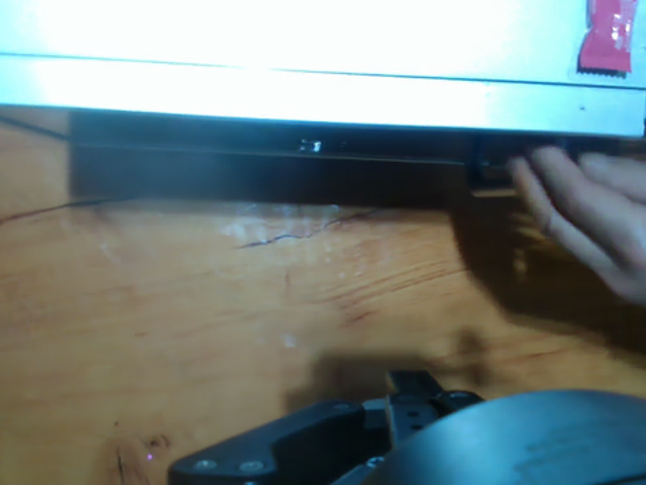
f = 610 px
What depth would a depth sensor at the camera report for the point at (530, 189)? 36.9 cm.
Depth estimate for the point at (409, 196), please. Estimated at 57.3 cm.
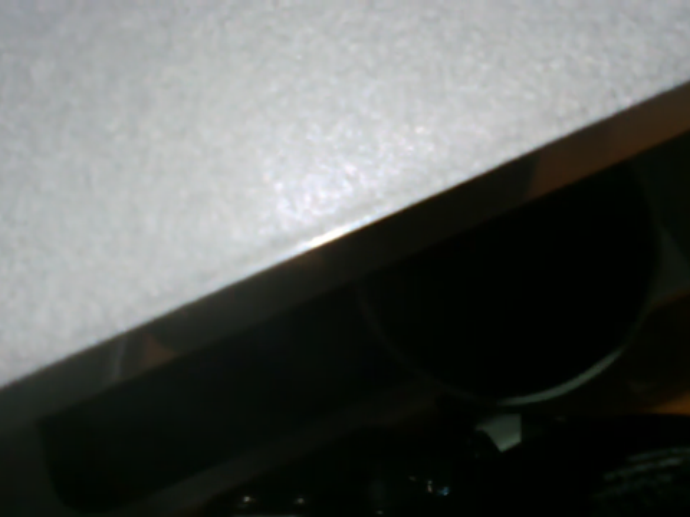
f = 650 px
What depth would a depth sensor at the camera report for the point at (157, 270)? 6.8 cm.
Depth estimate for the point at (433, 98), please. Estimated at 6.8 cm.
